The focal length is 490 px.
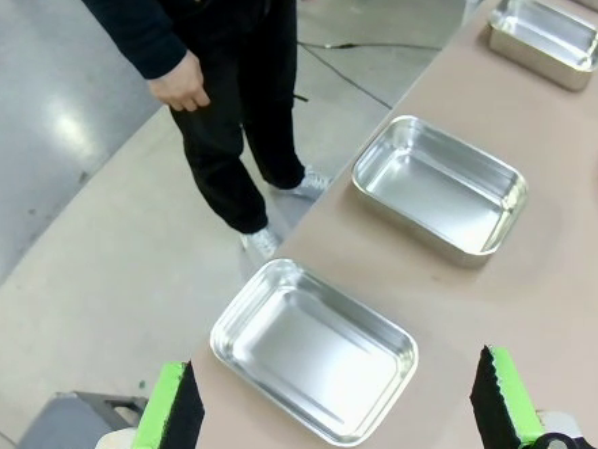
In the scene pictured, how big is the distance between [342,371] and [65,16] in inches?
104.40

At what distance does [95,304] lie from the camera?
60.95 inches

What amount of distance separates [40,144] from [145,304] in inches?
37.52

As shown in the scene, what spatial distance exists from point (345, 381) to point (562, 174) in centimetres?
39.1

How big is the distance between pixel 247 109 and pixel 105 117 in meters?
1.008

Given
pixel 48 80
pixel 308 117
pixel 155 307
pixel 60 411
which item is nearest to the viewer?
pixel 60 411

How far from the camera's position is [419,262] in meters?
0.548

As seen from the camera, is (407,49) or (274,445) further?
(407,49)

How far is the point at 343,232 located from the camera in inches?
22.57

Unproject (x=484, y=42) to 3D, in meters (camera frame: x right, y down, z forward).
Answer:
(0.295, -0.291, 0.712)

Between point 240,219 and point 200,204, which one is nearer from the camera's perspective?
point 240,219

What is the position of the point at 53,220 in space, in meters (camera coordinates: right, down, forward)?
(-0.937, -0.020, 1.725)

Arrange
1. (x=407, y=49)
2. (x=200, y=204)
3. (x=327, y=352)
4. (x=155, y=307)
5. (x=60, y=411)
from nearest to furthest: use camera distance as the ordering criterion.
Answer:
(x=327, y=352)
(x=60, y=411)
(x=155, y=307)
(x=200, y=204)
(x=407, y=49)

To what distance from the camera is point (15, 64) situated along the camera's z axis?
2223 mm

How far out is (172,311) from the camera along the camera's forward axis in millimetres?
1510

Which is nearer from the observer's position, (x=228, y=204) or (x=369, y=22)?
(x=228, y=204)

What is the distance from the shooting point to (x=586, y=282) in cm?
51.3

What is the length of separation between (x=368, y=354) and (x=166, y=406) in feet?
1.349

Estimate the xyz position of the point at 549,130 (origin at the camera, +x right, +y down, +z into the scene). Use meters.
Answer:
(0.351, -0.133, 0.622)

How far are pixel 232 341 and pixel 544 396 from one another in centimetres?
34.0

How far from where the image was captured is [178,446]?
11.1 cm

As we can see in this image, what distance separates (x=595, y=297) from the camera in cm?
50.4

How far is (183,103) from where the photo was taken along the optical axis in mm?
828
